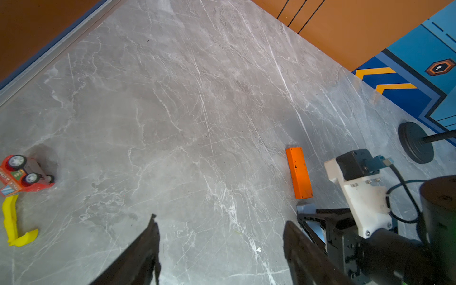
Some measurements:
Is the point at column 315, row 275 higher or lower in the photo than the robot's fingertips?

Lower

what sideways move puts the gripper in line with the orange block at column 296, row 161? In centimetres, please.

Right: 14.1 centimetres

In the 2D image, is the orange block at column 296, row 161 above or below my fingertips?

Above

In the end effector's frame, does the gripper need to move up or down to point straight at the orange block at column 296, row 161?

Down

